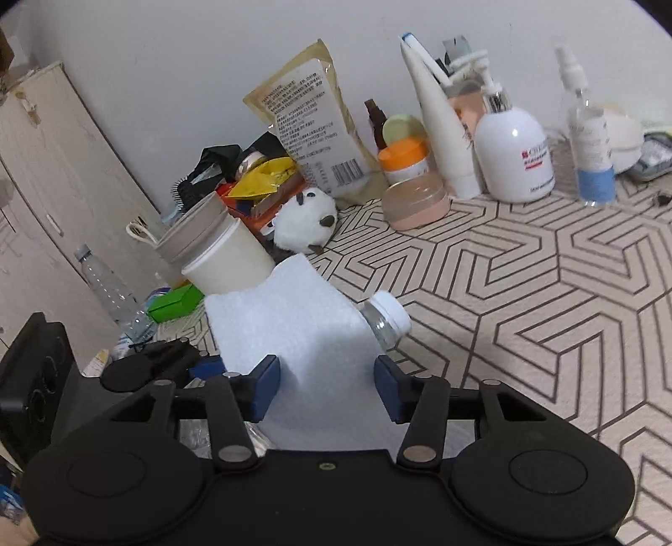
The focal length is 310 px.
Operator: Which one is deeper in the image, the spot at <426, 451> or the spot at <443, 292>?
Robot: spot at <443, 292>
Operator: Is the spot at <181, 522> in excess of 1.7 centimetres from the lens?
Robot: yes
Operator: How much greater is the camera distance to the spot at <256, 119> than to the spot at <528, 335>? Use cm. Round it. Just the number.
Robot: 42
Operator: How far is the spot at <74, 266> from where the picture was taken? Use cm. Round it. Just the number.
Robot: 80
